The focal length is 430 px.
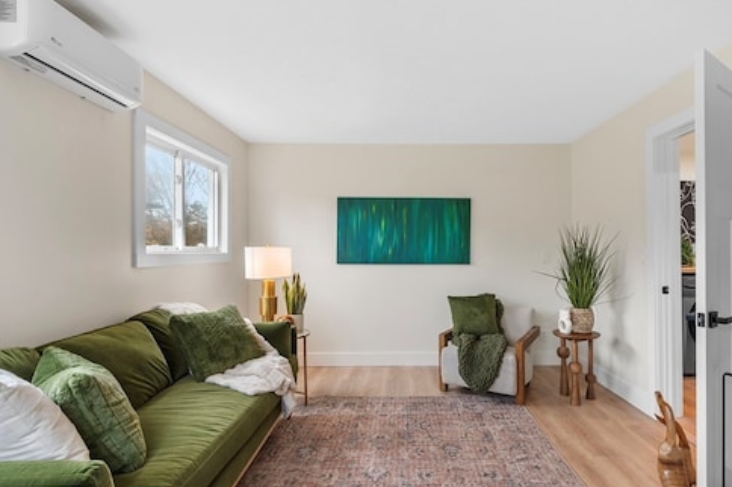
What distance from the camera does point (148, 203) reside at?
10.6 feet

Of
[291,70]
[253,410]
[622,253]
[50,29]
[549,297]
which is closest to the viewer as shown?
[50,29]

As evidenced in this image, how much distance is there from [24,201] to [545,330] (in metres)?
4.30

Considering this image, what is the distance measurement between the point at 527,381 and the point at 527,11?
272 cm

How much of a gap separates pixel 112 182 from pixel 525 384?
10.7 feet

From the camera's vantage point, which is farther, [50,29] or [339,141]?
[339,141]

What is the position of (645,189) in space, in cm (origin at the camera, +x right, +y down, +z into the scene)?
(212, -41, 302)

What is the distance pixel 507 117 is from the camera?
3596mm

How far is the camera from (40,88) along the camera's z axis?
2189 mm

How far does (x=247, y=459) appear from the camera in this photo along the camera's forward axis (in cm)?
230

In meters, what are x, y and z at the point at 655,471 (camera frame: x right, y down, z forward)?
(1.64, 1.29, 2.23)

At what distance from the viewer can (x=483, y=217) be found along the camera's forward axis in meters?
4.48

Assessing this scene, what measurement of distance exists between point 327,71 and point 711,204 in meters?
2.26

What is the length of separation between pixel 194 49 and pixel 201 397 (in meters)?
1.96

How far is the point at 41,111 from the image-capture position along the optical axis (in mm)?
2195

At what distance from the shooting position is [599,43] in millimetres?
2280

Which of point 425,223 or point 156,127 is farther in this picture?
point 425,223

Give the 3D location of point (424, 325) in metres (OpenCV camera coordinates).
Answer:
(0.65, 0.89, 4.51)

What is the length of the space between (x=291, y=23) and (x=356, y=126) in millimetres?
1761

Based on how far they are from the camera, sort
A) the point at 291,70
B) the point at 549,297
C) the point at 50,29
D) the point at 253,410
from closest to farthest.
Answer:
the point at 50,29, the point at 253,410, the point at 291,70, the point at 549,297

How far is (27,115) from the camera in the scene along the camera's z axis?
2119 mm

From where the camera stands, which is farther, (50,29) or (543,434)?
(543,434)

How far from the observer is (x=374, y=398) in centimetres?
358
